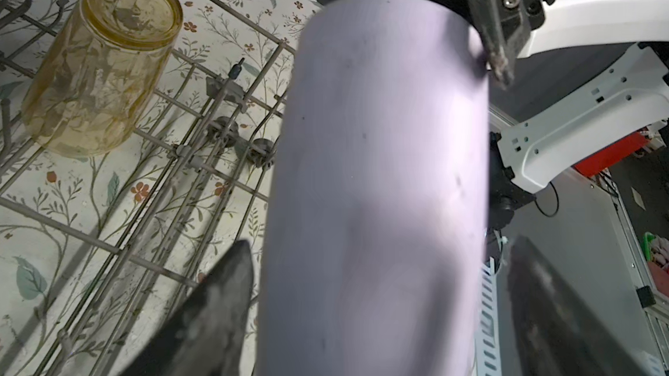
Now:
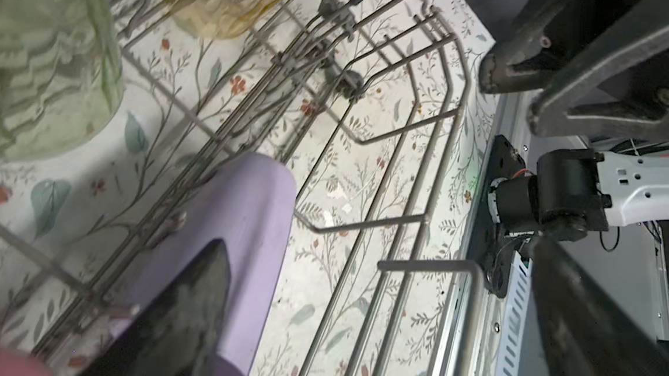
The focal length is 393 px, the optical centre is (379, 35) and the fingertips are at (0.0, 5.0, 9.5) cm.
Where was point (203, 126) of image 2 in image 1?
[105, 246]
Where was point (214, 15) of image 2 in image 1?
[90, 132]
